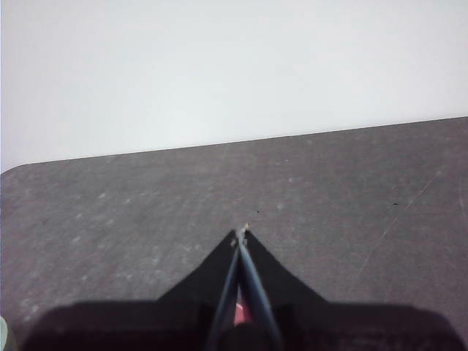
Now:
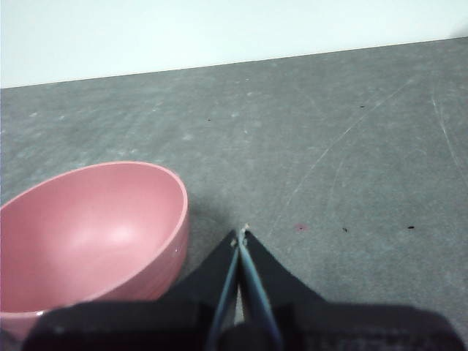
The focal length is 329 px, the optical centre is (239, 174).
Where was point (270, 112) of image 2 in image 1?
[312, 206]
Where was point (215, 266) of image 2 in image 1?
on the gripper
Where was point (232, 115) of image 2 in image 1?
[279, 207]
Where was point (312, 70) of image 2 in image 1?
[346, 152]
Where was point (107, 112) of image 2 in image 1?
[166, 196]
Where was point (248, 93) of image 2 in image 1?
[290, 179]
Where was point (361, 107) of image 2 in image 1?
[395, 204]
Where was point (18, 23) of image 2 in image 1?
[83, 108]
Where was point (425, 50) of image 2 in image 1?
[452, 130]
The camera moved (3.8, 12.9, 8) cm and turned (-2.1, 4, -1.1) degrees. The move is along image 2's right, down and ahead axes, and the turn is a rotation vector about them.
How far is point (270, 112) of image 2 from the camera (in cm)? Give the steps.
Same point in image 1: (312, 206)
Lens distortion: small
With the camera's turn undone = (312, 206) rotated by (2.1, -4, 1.1) degrees = (288, 195)
Disparity in y = 195 - 112 = 83 px
Pixels from centre = 195 - 174 = 21 px
Depth = (focal length · move down - pixels from centre · move ahead) / disparity = (329 · 12.9 - 21 · 8) / 83 = (4244.1 - 168) / 83 = 4076.1 / 83 = 49.1 cm
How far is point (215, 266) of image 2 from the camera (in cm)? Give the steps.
Same point in image 1: it moves with the camera, so can't triangulate
Depth by eye ≈ 9.7 cm
